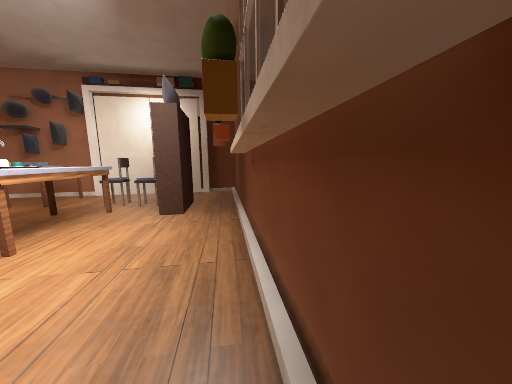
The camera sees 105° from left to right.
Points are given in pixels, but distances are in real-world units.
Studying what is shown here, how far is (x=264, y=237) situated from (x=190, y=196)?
8.050ft

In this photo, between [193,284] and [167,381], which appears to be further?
[193,284]

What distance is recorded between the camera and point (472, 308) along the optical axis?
0.848 feet

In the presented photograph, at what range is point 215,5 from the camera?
281.6 centimetres

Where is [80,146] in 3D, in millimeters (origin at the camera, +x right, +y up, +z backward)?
(-4418, 1145, -4991)

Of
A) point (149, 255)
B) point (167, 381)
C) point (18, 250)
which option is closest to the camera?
point (167, 381)

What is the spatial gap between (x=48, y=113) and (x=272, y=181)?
6.443 meters

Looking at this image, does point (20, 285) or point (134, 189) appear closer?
point (20, 285)

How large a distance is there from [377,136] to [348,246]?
280 millimetres

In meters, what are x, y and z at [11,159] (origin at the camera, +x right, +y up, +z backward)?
(-5.926, 0.788, -4.805)

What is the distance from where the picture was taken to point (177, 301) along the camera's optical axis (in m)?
1.141

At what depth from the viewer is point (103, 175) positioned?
3.127m

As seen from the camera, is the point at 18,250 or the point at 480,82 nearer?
the point at 480,82

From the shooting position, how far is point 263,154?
1.607 meters

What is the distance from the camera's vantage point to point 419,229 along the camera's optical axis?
0.326 m

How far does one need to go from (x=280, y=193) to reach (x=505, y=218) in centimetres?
93.2

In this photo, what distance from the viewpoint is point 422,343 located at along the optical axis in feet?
1.074

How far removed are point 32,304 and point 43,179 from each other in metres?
1.480

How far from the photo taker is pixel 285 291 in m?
1.110

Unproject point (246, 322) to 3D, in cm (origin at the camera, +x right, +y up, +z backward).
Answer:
(-4.7, -64.9, -98.6)

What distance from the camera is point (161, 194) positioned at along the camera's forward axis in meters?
3.007

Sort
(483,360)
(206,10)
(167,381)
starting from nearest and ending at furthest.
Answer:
(483,360)
(167,381)
(206,10)

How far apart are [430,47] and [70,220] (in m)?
3.879
